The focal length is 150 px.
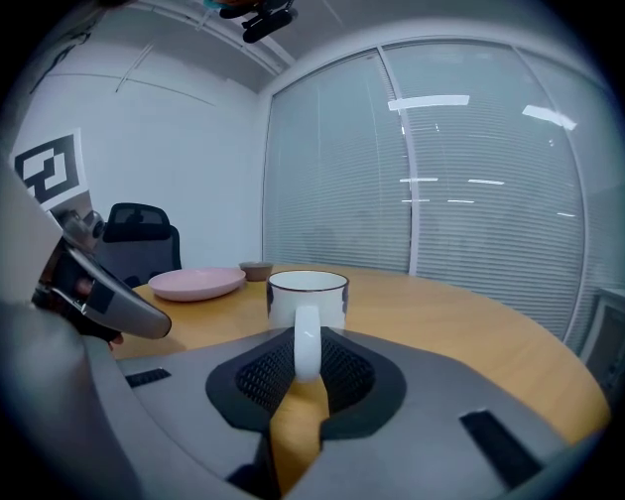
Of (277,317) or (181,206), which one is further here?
(181,206)

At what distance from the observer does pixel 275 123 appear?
1083 mm

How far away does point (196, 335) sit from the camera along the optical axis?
0.151 metres

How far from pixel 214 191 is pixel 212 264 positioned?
583mm

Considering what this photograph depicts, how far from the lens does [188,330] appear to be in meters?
0.157

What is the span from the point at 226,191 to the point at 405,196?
129.2cm

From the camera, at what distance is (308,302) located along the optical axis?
0.355 feet

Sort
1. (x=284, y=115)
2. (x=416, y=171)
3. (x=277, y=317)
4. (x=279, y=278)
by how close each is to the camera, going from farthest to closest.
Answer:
1. (x=284, y=115)
2. (x=416, y=171)
3. (x=279, y=278)
4. (x=277, y=317)

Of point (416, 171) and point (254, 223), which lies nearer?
point (416, 171)

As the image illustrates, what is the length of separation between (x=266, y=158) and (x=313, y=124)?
1.639 feet

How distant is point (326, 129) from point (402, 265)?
0.951 m

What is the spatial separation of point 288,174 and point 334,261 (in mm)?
716

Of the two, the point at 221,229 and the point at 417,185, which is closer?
the point at 417,185

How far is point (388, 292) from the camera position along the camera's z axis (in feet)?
1.128

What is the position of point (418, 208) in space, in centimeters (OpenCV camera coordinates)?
(48.1, -18.8, 58.3)

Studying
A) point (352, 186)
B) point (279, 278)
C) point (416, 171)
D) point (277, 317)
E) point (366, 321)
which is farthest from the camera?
point (352, 186)

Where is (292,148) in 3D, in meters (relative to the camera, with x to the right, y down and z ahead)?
(-0.154, -0.765, 0.989)

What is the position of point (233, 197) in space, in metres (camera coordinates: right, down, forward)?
(-0.684, -0.451, 1.169)

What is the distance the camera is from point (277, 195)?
42.79 inches

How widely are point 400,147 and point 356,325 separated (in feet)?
2.780

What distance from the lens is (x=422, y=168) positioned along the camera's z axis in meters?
0.554

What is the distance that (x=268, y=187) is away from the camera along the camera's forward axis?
1.140 m

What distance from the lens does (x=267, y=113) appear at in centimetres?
109.2
